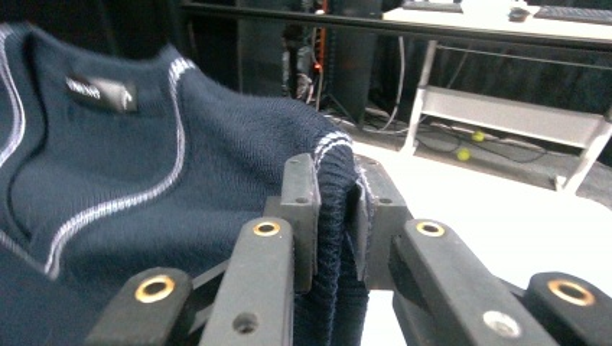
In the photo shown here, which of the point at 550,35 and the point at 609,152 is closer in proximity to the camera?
the point at 550,35

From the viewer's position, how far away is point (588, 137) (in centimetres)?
129.0

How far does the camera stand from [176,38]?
144.9 centimetres

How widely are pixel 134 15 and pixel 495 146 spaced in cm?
191.9

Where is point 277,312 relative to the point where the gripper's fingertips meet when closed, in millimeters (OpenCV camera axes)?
(-13, 15, -64)

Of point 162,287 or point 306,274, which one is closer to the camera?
point 162,287

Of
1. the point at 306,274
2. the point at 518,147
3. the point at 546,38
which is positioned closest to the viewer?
the point at 306,274

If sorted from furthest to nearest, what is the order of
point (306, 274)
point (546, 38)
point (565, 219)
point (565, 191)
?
1. point (565, 191)
2. point (546, 38)
3. point (565, 219)
4. point (306, 274)

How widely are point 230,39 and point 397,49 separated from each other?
0.81 m

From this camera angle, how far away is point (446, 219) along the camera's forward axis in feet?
1.09

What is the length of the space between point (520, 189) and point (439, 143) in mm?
1471

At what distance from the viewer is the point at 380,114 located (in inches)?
71.90

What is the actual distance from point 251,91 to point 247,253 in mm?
1601

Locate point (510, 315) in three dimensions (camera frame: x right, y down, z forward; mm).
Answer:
(31, 21, 47)

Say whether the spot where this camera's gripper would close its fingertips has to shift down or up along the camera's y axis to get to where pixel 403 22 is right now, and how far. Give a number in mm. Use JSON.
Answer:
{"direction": "up", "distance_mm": 467}

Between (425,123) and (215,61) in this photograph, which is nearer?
(215,61)

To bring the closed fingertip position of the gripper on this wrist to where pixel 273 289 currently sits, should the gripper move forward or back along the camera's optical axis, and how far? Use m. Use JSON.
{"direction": "back", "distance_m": 0.059}

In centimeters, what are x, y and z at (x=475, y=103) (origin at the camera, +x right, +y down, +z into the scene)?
(78.5, -32.2, 144.2)

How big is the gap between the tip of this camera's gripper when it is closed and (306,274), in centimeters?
3.9

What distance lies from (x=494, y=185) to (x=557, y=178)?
4.665 feet

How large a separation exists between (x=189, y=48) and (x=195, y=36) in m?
0.06

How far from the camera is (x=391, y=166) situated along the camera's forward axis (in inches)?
17.58

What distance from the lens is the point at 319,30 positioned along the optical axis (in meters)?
1.90

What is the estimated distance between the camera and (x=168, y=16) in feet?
4.59

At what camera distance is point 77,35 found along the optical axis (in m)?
1.20

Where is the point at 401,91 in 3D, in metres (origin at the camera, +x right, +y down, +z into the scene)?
(0.500, -0.421, 1.625)

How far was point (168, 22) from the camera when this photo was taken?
4.638 ft
